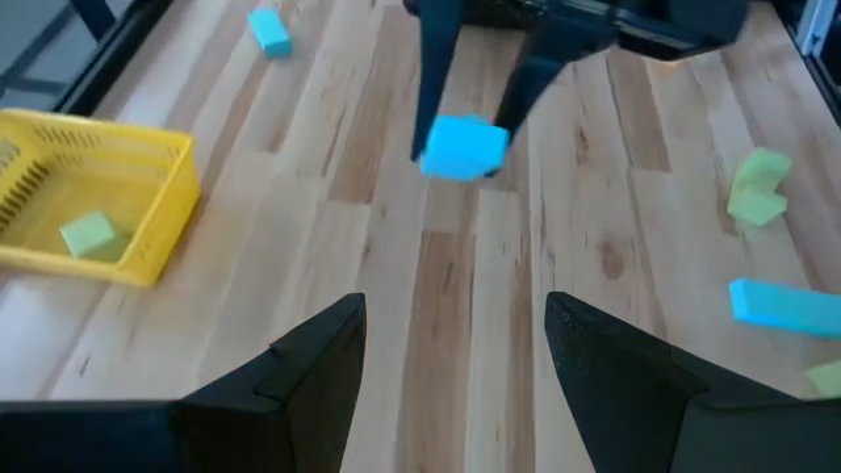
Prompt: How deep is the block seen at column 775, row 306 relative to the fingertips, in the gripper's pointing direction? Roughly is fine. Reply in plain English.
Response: The along-axis distance from the fingertips to the block seen at column 775, row 306 works out to 0.18 m.

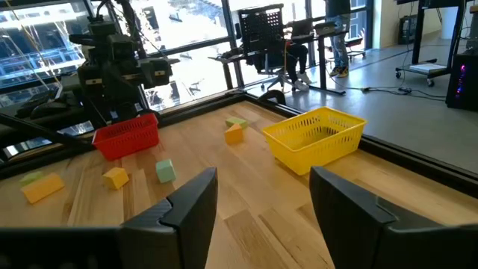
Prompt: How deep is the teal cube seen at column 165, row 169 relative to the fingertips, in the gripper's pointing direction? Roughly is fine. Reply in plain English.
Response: The along-axis distance from the fingertips to the teal cube seen at column 165, row 169 works out to 0.31 m.

